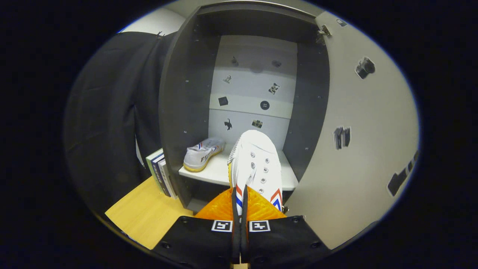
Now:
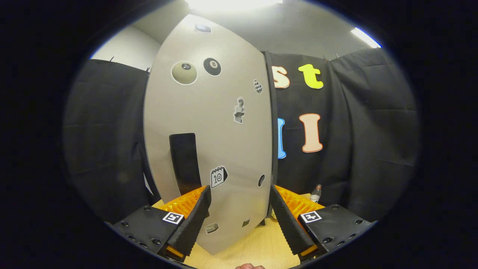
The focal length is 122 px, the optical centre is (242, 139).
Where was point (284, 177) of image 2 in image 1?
hidden
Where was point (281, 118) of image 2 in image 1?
hidden
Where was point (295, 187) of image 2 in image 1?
hidden
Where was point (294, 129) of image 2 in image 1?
hidden
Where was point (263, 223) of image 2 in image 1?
hidden
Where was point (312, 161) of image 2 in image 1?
hidden
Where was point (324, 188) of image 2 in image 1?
hidden
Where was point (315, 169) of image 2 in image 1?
hidden
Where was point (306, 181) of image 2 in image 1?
hidden
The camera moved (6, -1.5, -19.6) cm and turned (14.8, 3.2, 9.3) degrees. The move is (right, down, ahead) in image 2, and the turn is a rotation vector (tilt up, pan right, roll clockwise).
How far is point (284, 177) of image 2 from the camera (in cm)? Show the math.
In image 1: hidden, so can't triangulate
Depth by eye ≈ 78.3 cm
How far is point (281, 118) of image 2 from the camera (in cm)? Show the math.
In image 1: hidden, so can't triangulate
Depth by eye ≈ 76.1 cm
